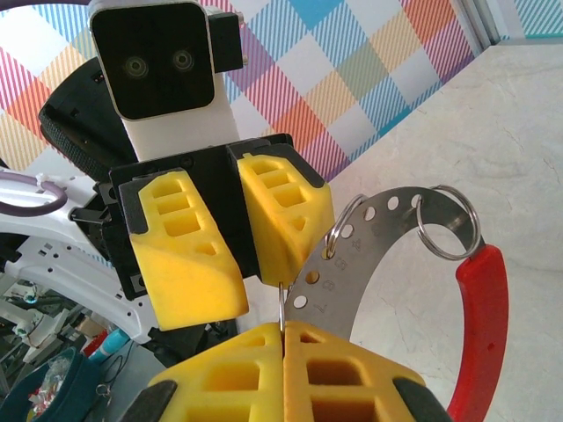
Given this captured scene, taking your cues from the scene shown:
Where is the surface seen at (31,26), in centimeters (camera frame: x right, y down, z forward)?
(-41.7, -31.4, 58.1)

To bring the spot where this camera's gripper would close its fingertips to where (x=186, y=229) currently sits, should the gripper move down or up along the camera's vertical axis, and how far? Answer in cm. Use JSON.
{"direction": "up", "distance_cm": 3.0}

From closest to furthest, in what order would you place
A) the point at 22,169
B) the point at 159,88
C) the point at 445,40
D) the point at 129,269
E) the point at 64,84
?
the point at 159,88, the point at 129,269, the point at 64,84, the point at 22,169, the point at 445,40

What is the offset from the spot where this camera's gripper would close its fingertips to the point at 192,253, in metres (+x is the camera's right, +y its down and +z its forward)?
(-0.025, -0.023, 0.005)

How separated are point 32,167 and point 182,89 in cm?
68.6

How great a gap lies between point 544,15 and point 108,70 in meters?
0.76

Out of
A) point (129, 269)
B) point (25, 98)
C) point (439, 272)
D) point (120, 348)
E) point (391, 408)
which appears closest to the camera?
point (391, 408)

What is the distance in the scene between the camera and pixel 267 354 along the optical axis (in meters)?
0.07

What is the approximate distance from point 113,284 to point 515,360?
452 mm

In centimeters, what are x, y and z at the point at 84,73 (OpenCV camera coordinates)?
(-11.0, -7.9, 19.5)

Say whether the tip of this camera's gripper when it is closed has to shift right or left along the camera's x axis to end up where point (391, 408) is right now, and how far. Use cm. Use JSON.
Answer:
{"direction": "right", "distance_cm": 1.7}

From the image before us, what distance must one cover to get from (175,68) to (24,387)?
991 millimetres

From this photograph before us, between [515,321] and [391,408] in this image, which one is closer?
[391,408]

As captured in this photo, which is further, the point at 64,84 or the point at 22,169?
the point at 22,169

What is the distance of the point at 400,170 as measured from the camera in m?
0.60

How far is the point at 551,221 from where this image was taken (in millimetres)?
371

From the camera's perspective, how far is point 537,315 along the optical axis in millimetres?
319

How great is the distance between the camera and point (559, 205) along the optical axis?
376 mm

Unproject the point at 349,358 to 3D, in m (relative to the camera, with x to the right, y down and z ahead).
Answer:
(0.015, 0.030, 0.071)

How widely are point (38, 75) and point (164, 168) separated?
63.6cm

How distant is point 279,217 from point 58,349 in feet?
4.61

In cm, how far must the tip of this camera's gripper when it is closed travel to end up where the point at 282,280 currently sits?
4.0

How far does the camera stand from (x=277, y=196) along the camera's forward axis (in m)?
0.12

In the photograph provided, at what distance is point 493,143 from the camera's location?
50.2 centimetres

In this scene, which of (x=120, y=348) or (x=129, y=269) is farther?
(x=120, y=348)

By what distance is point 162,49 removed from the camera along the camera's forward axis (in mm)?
137

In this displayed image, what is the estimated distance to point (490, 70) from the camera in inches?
24.76
